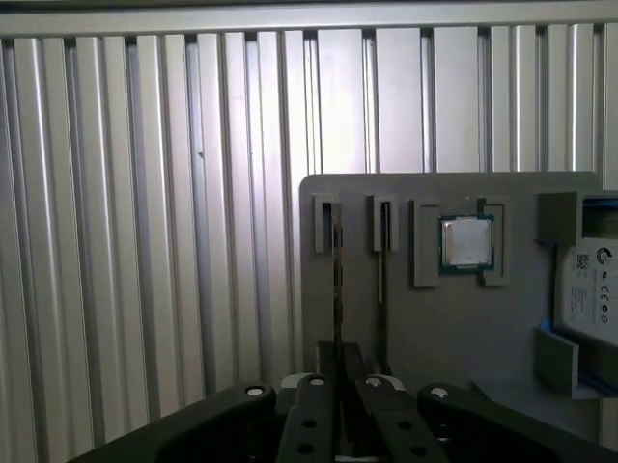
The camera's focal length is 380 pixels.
<question>Looking at this photo, what's the depth of point (x=452, y=45)?</question>
<answer>10 inches</answer>
<question>The processor @ (x=467, y=241): more than 4 inches from the lens or not? (Y/N)</question>
<answer>Y</answer>
<question>What's the z-distance of point (x=555, y=241) from the camera?</question>
<answer>9 inches</answer>
<question>Say whether point (x=595, y=70) is located less than 20 inches from the camera that shot this. (Y/N)</question>
<answer>Y</answer>
<question>Between the processor @ (x=467, y=241) and point (x=211, y=226), what's the distance?</question>
<answer>7 inches</answer>
<question>Roughly how far is point (x=452, y=45) from point (x=555, y=241) in the actual scene?</question>
<answer>6 inches</answer>
<question>Any idea how far point (x=358, y=40) is from point (x=468, y=281)?</question>
<answer>7 inches</answer>
<question>From where this photo was taken, how far away is point (x=211, y=226)?</question>
<answer>10 inches</answer>
